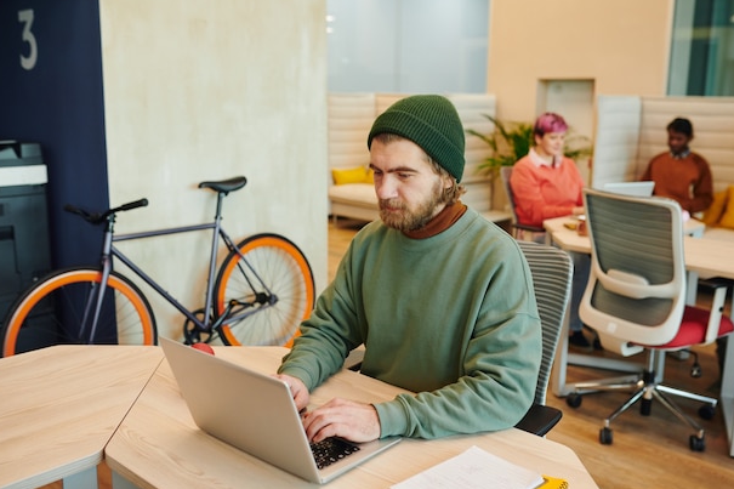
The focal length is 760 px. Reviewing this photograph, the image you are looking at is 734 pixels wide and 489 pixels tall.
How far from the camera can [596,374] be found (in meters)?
4.14

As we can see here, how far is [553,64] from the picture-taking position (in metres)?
7.29

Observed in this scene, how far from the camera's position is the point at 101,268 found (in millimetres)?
3109

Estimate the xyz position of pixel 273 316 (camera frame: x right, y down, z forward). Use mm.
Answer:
(-514, 394, 4155)

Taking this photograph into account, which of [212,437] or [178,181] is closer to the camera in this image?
[212,437]

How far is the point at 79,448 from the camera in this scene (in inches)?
57.7

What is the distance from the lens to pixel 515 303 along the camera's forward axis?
5.28ft

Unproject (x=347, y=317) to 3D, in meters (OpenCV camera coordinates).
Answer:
(-0.05, 0.18, 1.91)

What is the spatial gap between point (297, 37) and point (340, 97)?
4276 mm

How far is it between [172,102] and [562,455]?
8.44ft

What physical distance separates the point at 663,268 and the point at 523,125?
4.47 meters

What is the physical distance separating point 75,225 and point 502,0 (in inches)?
215

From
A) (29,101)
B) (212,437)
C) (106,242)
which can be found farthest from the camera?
(29,101)

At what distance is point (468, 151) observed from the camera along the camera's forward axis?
773 centimetres

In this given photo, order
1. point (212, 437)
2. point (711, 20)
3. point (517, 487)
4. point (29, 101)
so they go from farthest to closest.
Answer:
point (711, 20) > point (29, 101) > point (212, 437) > point (517, 487)

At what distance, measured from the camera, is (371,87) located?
364 inches

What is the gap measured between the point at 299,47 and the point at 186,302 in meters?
1.44

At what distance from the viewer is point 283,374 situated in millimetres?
1696

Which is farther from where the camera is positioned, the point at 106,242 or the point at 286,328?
the point at 286,328

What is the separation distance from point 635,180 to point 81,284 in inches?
181

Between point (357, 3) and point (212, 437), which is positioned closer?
point (212, 437)

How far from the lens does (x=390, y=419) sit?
1.45 metres

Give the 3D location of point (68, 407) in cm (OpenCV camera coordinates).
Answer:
(-65, 35, 164)
